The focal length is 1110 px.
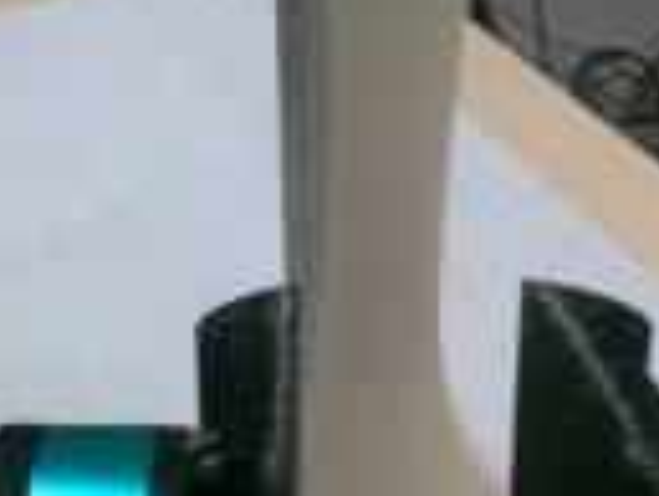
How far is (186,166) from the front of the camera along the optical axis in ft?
1.622

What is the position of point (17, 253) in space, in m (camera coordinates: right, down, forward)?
(-0.127, 0.002, 0.452)

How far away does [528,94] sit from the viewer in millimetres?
549

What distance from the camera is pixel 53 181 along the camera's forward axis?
48.5 centimetres

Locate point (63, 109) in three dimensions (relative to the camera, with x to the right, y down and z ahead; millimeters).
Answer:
(-125, -64, 526)

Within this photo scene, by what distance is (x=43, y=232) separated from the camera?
0.461m

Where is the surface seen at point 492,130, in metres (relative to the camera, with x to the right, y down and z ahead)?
(0.076, -0.054, 0.527)

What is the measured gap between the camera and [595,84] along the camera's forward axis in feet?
5.600

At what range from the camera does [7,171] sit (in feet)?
1.610

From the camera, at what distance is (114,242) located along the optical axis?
18.01 inches

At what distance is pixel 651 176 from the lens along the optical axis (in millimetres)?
506

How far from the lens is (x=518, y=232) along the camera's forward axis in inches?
18.22
